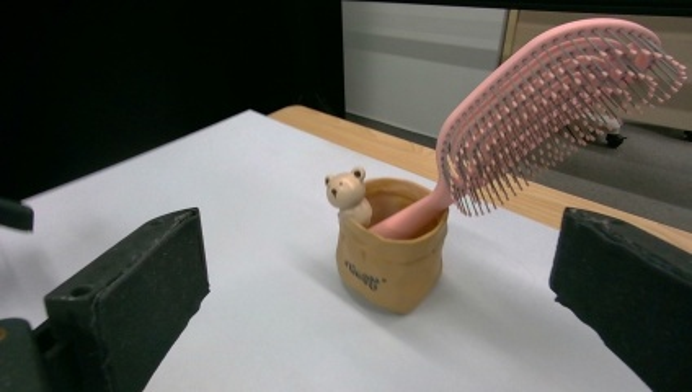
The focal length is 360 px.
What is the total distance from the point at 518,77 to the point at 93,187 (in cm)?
48.6

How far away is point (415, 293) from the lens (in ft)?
0.835

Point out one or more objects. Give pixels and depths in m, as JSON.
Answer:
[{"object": "pink hairbrush", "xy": [555, 98], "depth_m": 0.176}, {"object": "small tan holder", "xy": [394, 262], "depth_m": 0.233}]

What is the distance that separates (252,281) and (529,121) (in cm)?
24.1

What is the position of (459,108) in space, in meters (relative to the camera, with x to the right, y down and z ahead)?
(0.065, -0.050, 0.200)

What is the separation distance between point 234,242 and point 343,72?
1.358 m

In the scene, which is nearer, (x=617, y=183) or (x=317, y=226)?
(x=317, y=226)

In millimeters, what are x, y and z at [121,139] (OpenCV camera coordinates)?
(-740, -190, 1168)

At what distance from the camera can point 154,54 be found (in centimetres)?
116.7

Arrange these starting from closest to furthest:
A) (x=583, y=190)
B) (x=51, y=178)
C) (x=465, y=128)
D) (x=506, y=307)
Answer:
1. (x=465, y=128)
2. (x=506, y=307)
3. (x=51, y=178)
4. (x=583, y=190)

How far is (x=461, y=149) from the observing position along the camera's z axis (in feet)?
0.679

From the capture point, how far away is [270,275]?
1.017 ft

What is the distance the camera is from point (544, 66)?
0.173 m

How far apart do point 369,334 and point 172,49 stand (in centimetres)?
128.2

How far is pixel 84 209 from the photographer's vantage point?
40.7 centimetres

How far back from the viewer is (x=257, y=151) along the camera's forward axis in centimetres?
49.5

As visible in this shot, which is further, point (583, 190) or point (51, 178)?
point (583, 190)

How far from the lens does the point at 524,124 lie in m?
0.187
